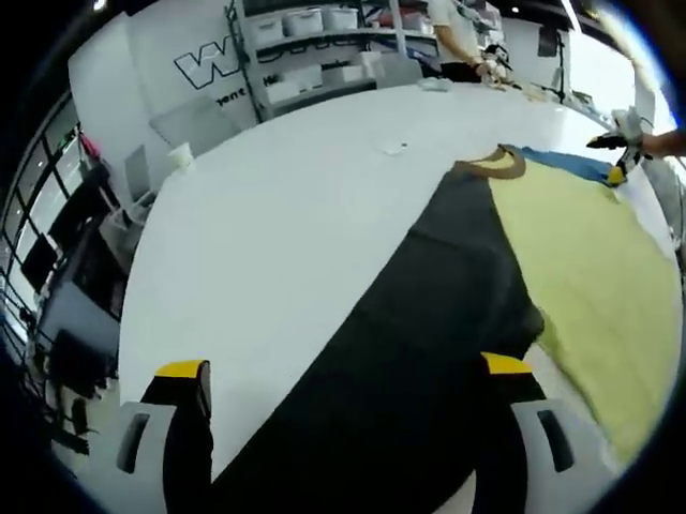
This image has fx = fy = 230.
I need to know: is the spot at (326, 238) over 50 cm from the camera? No
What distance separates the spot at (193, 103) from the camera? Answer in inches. 26.6 in
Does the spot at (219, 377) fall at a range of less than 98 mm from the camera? No
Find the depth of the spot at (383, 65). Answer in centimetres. 145.0 cm
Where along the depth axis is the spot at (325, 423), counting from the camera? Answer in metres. 0.106 m
